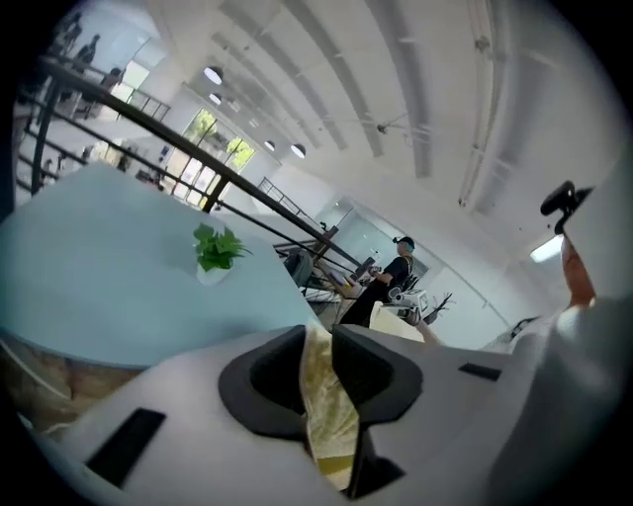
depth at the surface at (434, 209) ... 3.002 metres
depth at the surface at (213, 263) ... 0.429 metres
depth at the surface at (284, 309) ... 0.609 metres
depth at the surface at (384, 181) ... 3.896 metres
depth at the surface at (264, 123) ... 5.305 metres
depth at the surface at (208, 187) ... 6.748 metres
